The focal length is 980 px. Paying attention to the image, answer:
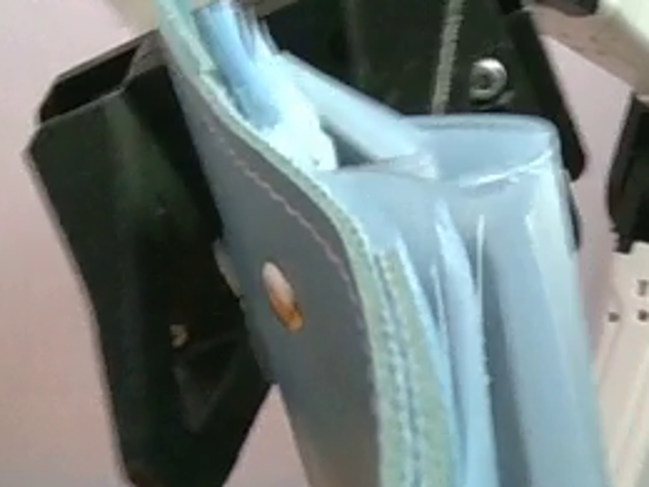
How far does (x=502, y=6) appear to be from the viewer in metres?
0.19

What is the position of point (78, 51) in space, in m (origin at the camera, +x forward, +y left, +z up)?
(0.735, 0.175, 0.137)

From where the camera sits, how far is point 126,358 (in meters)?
0.15

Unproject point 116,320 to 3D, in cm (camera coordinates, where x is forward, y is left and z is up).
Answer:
(15.7, 3.2, -1.2)

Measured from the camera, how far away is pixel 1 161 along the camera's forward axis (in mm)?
760

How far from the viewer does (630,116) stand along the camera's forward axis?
0.49 m

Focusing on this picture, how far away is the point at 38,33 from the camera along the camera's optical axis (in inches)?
28.84

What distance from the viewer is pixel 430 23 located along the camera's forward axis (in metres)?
0.16

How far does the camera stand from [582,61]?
28.44 inches

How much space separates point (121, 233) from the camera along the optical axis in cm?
16.6

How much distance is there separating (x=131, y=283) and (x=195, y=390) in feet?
0.07

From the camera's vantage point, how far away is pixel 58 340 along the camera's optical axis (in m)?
0.80

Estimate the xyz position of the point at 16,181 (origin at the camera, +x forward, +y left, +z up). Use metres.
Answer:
(0.763, 0.230, 0.046)
